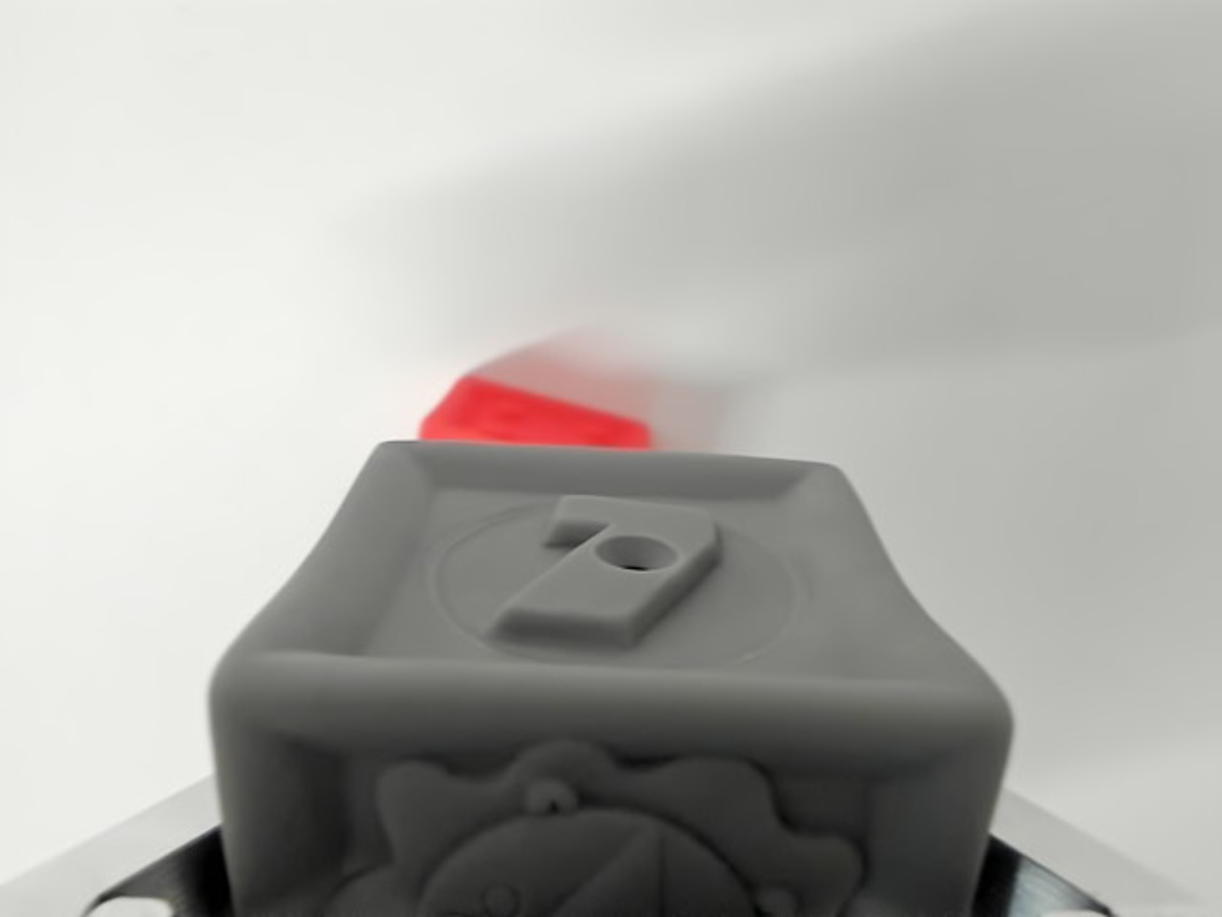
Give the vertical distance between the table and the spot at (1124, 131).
0.0 cm
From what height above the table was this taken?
25.9 cm
